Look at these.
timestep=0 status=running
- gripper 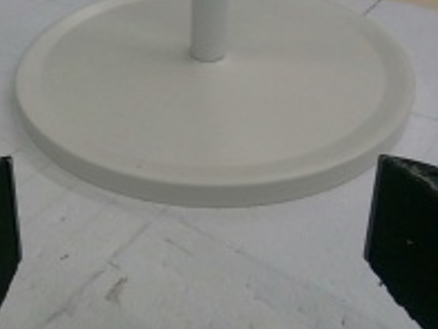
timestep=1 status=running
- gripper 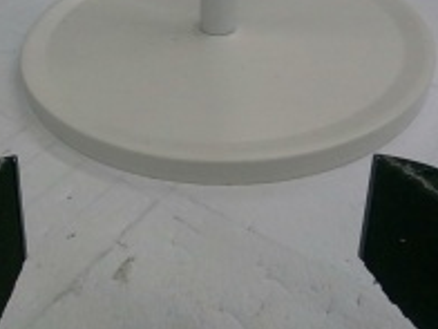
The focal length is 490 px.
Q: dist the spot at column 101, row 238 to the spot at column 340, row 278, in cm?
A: 8.0 cm
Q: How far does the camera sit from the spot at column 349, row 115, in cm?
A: 20.8 cm
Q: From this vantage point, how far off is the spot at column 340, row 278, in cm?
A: 16.1 cm
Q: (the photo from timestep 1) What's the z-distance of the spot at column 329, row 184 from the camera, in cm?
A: 19.4 cm
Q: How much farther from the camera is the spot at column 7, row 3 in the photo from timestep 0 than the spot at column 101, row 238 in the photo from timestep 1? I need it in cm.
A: 17.5 cm
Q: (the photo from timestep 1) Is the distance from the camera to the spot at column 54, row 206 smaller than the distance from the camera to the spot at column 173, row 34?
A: yep
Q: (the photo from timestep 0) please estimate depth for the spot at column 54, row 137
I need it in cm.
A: 20.7 cm
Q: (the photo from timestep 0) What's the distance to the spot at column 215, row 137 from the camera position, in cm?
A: 21.2 cm
